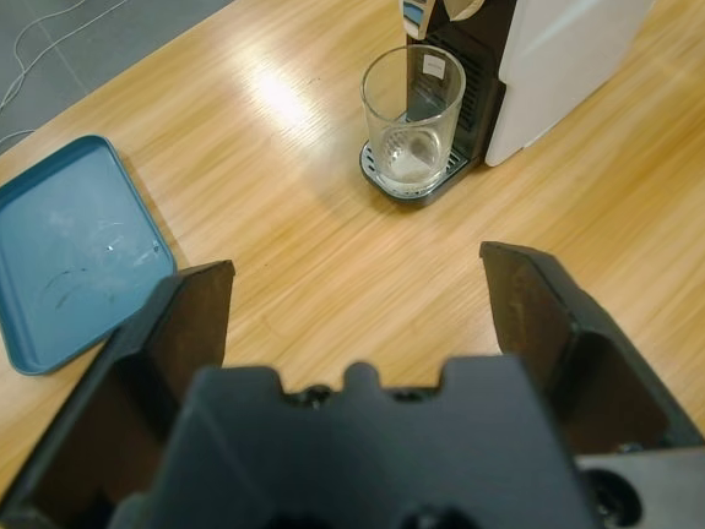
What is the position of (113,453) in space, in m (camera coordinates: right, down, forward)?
(-0.045, 0.036, 0.067)

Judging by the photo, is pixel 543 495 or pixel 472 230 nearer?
pixel 543 495

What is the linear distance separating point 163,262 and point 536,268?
0.34 meters

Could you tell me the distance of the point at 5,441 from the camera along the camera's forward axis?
303 mm

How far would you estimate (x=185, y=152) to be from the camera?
408 mm

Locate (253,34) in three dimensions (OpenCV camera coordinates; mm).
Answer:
(-123, -284, 471)

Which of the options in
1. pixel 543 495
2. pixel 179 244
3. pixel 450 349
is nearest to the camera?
pixel 543 495

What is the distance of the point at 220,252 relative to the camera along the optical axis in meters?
0.35

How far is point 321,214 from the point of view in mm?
356

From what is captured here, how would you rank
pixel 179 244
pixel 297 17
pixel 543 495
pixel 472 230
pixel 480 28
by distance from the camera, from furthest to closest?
pixel 297 17
pixel 179 244
pixel 472 230
pixel 480 28
pixel 543 495

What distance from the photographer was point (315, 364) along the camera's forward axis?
298mm

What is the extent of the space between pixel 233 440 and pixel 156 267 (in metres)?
0.35

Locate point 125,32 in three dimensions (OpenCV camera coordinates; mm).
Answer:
(-1122, -1147, 1868)

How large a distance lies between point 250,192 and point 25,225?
0.820 ft

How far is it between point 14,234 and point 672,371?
62.5 centimetres

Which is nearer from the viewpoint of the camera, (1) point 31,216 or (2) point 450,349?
(2) point 450,349

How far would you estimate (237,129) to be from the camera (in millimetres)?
413

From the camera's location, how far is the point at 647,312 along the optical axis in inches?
11.08

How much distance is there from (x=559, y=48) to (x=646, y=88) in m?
0.19

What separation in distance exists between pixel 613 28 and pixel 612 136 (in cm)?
9.6

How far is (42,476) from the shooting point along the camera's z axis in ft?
0.17

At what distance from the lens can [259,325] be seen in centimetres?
31.9

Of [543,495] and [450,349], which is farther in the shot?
[450,349]
